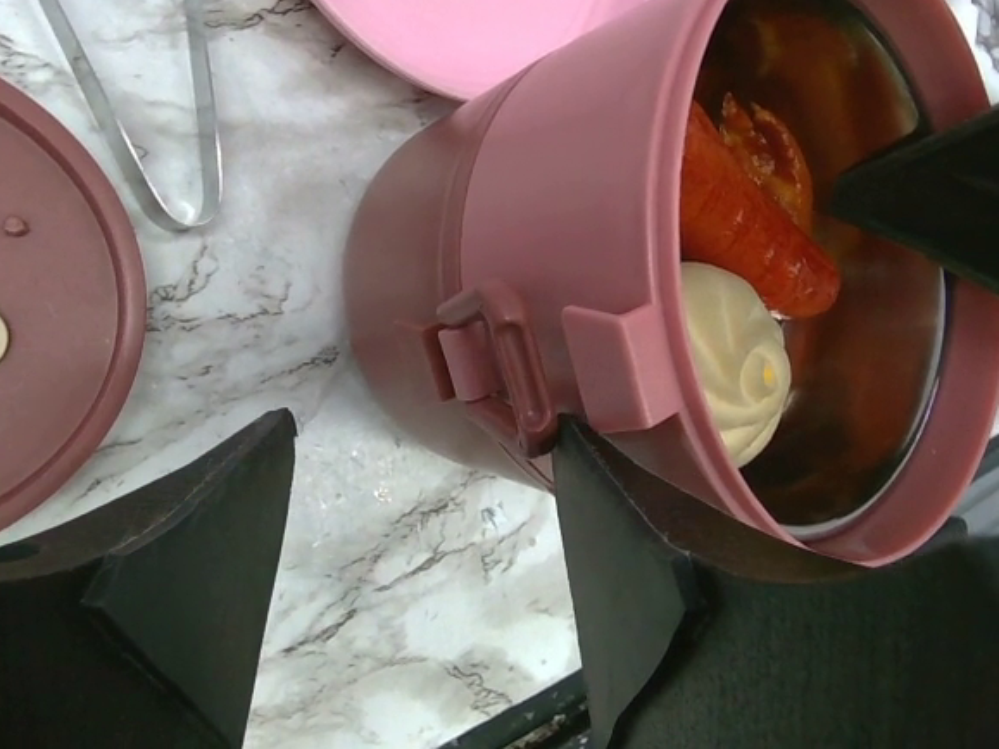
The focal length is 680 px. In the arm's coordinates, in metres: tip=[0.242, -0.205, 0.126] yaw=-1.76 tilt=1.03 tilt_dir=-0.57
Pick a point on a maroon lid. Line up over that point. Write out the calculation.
Maroon lid: pixel (11, 226)
Where the gripper would land: (268, 406)
Offset right in the picture ≈ -0.081 m
Offset up in the picture ≈ 0.054 m
Picture right, in the arm's axes = (cos(yaw), sin(yaw)) = (cos(-1.76), sin(-1.76)) = (-0.188, -0.982)
Picture up, in the arm's axes = (-sin(yaw), cos(yaw)) = (0.982, -0.188)
Move = offset right · picture right + offset up · picture up = -0.081 · (-0.188, -0.982) + 0.054 · (0.982, -0.188) = (0.068, 0.069) m
Goal = tip + move = (0.242, -0.205) + (0.068, 0.069) = (0.310, -0.136) m
Length of the move = √(0.068² + 0.069²) = 0.097 m
Already lined up (within 0.02 m)? 0.097 ≥ 0.02, so no
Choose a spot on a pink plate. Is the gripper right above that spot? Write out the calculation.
Pink plate: pixel (456, 2)
Where the gripper would land: (268, 406)
Offset right in the picture ≈ 0.073 m
Offset up in the picture ≈ 0.168 m
Picture right, in the arm's axes = (cos(yaw), sin(yaw)) = (cos(-1.76), sin(-1.76)) = (-0.188, -0.982)
Picture up, in the arm's axes = (-sin(yaw), cos(yaw)) = (0.982, -0.188)
Move = offset right · picture right + offset up · picture up = 0.073 · (-0.188, -0.982) + 0.168 · (0.982, -0.188) = (0.151, -0.103) m
Goal = tip + move = (0.242, -0.205) + (0.151, -0.103) = (0.393, -0.308) m
Length of the move = √(0.151² + (-0.103)²) = 0.183 m
Lined up (within 0.02 m)? 0.183 ≥ 0.02, so no
